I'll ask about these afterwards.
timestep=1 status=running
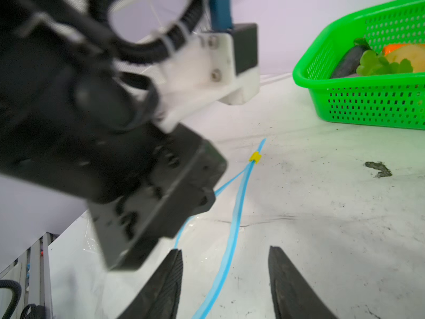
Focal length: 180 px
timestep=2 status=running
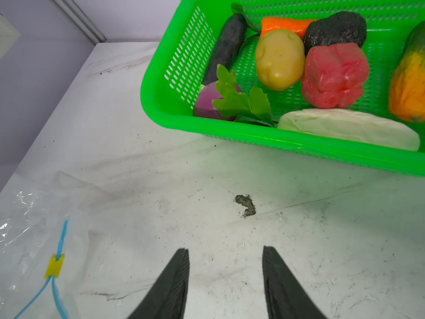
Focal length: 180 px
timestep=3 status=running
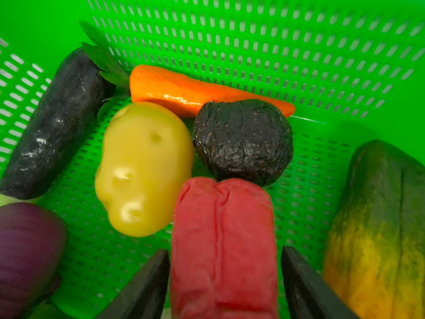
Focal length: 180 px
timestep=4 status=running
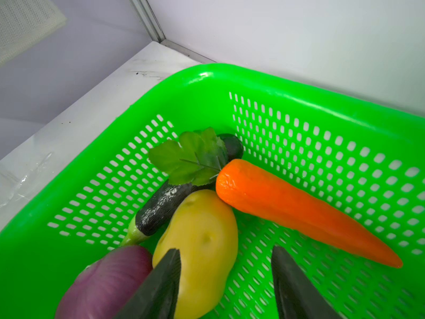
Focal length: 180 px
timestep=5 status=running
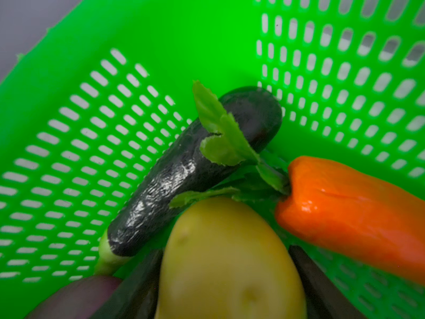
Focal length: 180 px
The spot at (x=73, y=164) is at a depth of 103 millimetres.
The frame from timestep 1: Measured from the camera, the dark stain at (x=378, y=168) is 230 millimetres away.
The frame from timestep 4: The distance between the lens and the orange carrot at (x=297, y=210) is 140 millimetres.
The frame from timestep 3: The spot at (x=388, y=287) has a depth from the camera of 82 millimetres.
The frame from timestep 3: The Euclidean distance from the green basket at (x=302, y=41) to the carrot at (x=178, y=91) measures 96 millimetres.
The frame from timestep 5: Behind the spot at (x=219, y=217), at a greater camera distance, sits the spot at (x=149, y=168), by 54 millimetres.
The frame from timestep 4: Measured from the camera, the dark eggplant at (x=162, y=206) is 189 millimetres away.
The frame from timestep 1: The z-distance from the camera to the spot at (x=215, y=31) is 106 millimetres.
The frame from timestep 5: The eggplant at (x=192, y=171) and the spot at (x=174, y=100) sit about 49 millimetres from each other.
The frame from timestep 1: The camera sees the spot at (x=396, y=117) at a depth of 235 millimetres.
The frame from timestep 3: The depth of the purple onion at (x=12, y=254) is 106 millimetres.
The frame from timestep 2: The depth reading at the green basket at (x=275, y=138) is 143 millimetres.
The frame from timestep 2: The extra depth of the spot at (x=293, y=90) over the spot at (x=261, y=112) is 60 millimetres.
